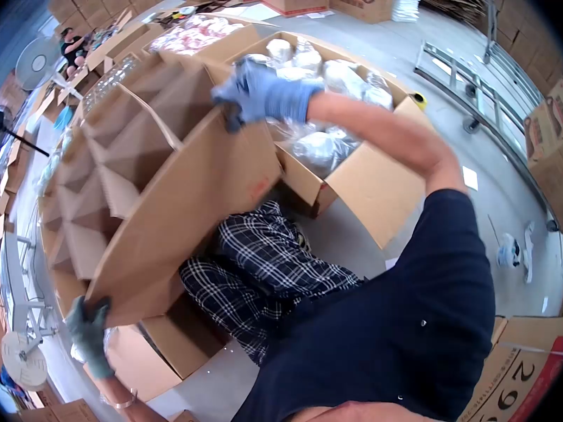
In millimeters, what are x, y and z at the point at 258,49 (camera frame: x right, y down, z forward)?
(-90, -700, 741)

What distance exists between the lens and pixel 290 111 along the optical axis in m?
0.240

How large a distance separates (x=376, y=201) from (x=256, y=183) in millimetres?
359

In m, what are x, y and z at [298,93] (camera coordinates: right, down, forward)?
(0.022, -0.139, 0.229)

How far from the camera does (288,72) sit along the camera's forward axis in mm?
710

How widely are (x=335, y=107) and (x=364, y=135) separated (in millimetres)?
50

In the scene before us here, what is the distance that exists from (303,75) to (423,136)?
0.667 metres

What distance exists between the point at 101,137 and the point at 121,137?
0.097 metres

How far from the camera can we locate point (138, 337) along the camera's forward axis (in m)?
0.442

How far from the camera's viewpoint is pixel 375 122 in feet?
0.747

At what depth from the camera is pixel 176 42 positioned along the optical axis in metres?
0.932

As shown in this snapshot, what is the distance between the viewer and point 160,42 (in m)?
0.928

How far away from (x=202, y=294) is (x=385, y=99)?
813 millimetres

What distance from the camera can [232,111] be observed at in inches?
10.86

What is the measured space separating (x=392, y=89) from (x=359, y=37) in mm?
1353

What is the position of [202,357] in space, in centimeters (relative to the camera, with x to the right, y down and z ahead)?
(-25.4, 48.9, 55.6)

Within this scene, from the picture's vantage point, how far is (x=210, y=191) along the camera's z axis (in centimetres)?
37.7

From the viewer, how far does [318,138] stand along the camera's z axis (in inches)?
22.93
